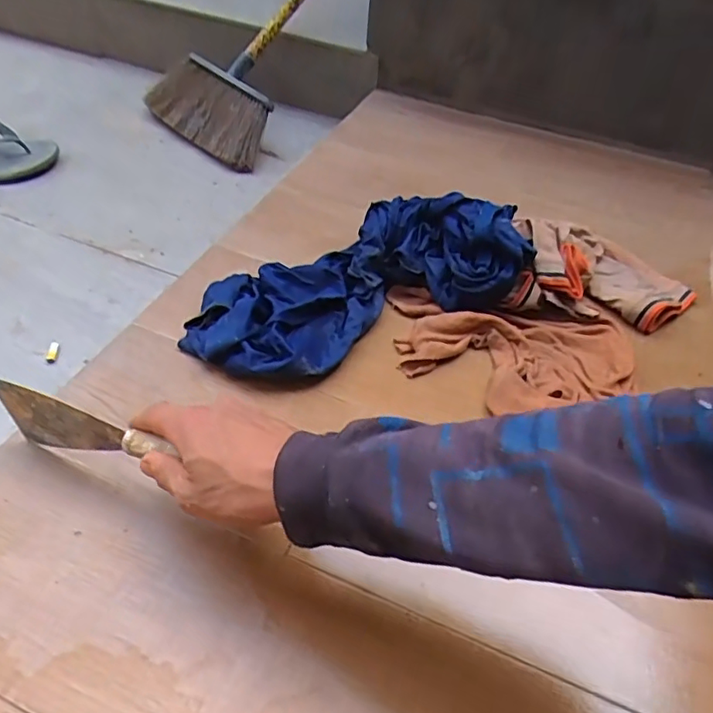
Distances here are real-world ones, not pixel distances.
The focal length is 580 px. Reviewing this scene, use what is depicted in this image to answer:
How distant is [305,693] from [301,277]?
1.203 ft

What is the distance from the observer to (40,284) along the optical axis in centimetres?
72.2

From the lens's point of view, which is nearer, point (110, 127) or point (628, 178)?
point (628, 178)

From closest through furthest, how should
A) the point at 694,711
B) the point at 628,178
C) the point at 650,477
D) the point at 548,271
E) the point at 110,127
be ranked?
1. the point at 650,477
2. the point at 694,711
3. the point at 548,271
4. the point at 628,178
5. the point at 110,127

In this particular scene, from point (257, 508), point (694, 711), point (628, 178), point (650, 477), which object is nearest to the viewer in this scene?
point (650, 477)

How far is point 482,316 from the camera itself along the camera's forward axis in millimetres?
565

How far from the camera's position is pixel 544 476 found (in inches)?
10.03

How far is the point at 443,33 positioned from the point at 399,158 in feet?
0.698

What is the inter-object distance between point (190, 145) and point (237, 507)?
79.8 centimetres

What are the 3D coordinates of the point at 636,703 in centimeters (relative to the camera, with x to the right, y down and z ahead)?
(17.9, 22.1, 36.8)

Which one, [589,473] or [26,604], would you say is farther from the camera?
[26,604]

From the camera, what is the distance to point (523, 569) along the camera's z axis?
257 millimetres

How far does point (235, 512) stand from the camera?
1.076 feet

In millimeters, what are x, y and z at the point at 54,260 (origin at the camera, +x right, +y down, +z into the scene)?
(-396, -125, 758)

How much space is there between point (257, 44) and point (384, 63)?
0.226m

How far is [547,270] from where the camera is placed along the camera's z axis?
592mm

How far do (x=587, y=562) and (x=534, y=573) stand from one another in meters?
0.023

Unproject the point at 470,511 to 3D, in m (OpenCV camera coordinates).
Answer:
(0.053, 0.072, 0.270)

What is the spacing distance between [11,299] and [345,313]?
423mm

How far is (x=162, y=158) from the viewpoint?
950 mm

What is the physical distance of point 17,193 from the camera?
846mm

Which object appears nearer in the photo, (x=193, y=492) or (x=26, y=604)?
(x=193, y=492)

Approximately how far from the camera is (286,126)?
1.022m
